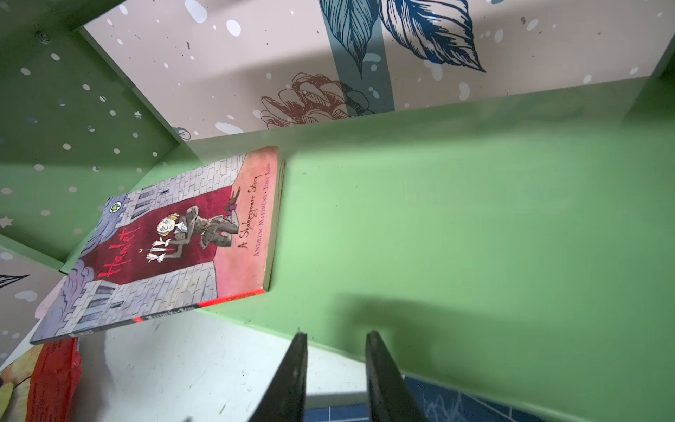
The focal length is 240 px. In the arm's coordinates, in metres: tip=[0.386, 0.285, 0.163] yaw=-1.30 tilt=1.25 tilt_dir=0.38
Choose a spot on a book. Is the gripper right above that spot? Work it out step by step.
Book: pixel (179, 251)
Going straight down, the gripper lands at: (352, 358)
Error right in the picture ≈ -0.135 m
Error up in the picture ≈ 0.077 m
Picture right, in the arm's axes = (cos(yaw), sin(yaw)) = (cos(-1.30), sin(-1.30)) = (0.267, -0.964)
Picture up, in the arm's axes = (-sin(yaw), cos(yaw)) = (0.964, 0.267)
Move = error right × picture right + error up × picture up = -0.135 × (0.267, -0.964) + 0.077 × (0.964, 0.267) = (0.038, 0.151) m
Target = tip + move = (0.386, 0.285) + (0.038, 0.151) = (0.424, 0.436) m
Length of the move = √(0.038² + 0.151²) = 0.156 m
Lined up (within 0.02 m)? 0.156 ≥ 0.02, so no
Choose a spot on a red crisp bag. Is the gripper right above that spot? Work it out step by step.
Red crisp bag: pixel (57, 372)
Going straight down, the gripper lands at: (352, 358)
Error right in the picture ≈ -0.391 m
Error up in the picture ≈ 0.034 m, ignoring height (the point only appears below the landing spot because of the viewpoint)
Picture right, in the arm's axes = (cos(yaw), sin(yaw)) = (cos(-1.30), sin(-1.30)) = (0.267, -0.964)
Picture up, in the arm's axes = (-sin(yaw), cos(yaw)) = (0.964, 0.267)
Move = error right × picture right + error up × picture up = -0.391 × (0.267, -0.964) + 0.034 × (0.964, 0.267) = (-0.072, 0.386) m
Target = tip + move = (0.386, 0.285) + (-0.072, 0.386) = (0.314, 0.671) m
Length of the move = √((-0.072)² + 0.386²) = 0.393 m
Lined up (within 0.02 m)? 0.393 ≥ 0.02, so no
